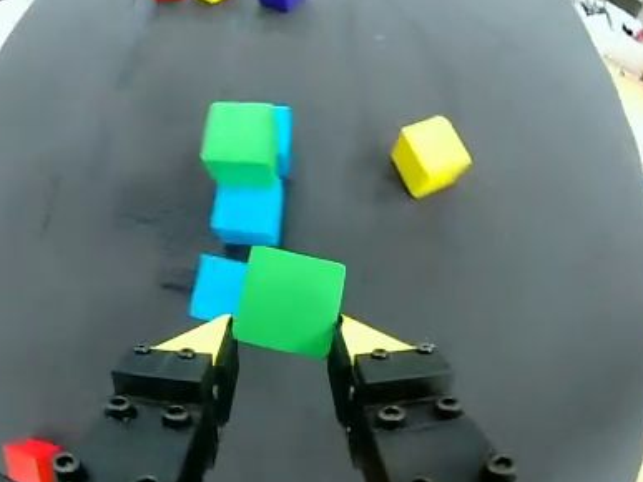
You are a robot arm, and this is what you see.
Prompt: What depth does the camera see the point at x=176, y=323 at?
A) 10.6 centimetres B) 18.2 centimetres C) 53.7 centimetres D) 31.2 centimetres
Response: B

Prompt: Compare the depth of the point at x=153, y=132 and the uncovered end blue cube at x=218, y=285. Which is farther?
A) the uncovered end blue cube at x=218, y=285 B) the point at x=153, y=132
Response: B

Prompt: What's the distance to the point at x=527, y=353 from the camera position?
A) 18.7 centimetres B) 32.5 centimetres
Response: A

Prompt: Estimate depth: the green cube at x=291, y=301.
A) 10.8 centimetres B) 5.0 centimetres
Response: A

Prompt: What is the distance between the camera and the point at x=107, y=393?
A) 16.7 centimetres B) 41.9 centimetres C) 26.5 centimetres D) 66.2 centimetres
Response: A

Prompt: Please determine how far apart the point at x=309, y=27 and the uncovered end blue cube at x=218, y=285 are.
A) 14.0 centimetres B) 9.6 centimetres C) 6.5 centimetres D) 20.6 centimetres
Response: D

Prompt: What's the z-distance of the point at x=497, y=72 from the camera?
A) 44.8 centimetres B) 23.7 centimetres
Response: B

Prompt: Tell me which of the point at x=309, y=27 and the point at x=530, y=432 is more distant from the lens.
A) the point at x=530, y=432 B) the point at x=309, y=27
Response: B

